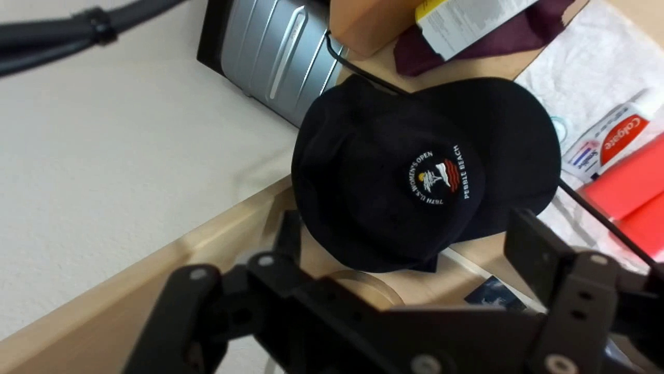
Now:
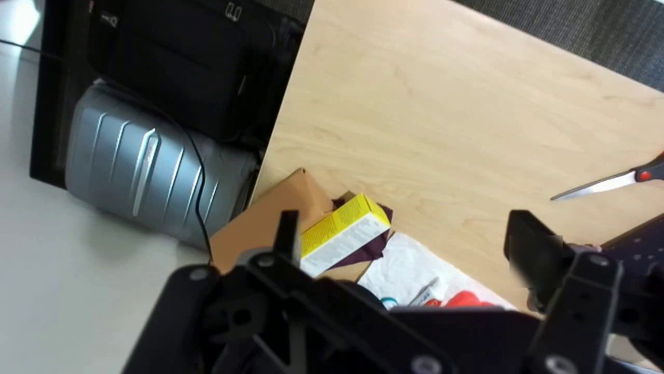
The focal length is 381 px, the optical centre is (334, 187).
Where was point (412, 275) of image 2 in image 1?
[602, 81]
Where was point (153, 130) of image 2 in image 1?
[303, 6]
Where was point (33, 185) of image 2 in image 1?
[197, 69]
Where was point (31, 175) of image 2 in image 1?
[197, 58]
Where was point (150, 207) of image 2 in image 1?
[286, 90]
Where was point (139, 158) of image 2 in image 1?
[285, 35]
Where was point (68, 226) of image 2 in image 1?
[215, 98]
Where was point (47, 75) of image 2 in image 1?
out of view
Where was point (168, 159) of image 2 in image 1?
[311, 38]
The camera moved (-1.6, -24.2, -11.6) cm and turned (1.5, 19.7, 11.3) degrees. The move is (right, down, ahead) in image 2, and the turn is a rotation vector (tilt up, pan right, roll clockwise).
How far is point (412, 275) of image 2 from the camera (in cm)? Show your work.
In image 1: (602, 81)
Lens distortion: small
Without the rotation = (602, 81) rotated by (-1.5, -19.7, -11.3) degrees = (419, 75)
Shift in y = 75 − 275 = -200 px
Pixels from centre = 75 − 187 = -112 px
Depth = (focal length × move down − pixels from centre × move ahead) ÷ shift = (381 × (-24.2) − (-112) × (-11.6)) ÷ (-200) = (-9220.2 − 1299.2) ÷ (-200) = -10519.4 ÷ (-200) = 52.6 cm
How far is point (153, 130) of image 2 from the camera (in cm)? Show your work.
In image 1: (303, 6)
Lens distortion: small
Without the rotation = (303, 6) rotated by (-1.5, -19.7, -11.3) degrees = (124, 23)
Shift in y = 23 − 130 = -107 px
Pixels from centre = 23 − 187 = -164 px
Depth = (focal length × move down − pixels from centre × move ahead) ÷ shift = (381 × (-24.2) − (-164) × (-11.6)) ÷ (-107) = (-9220.2 − 1902.4) ÷ (-107) = -11122.6 ÷ (-107) = 103.9 cm
